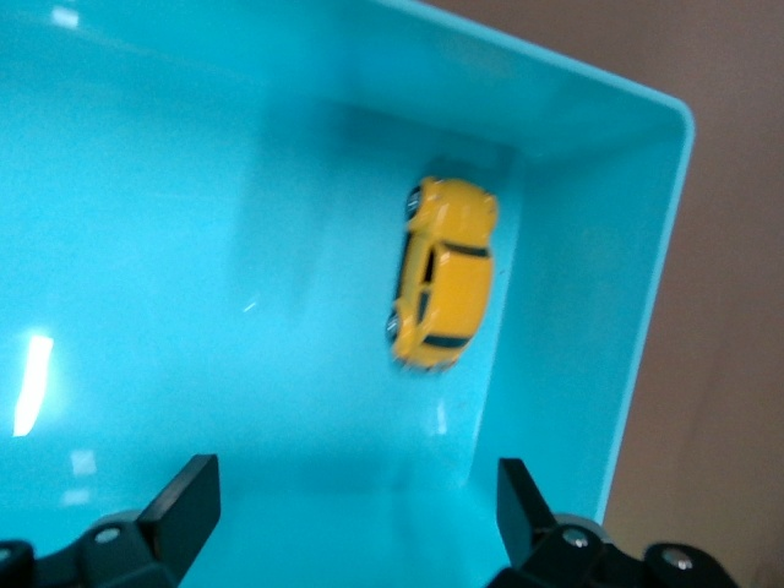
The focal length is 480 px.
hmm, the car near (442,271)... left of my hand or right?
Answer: right
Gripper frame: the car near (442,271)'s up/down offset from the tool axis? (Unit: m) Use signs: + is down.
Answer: -0.06
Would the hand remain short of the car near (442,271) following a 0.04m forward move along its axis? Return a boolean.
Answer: True
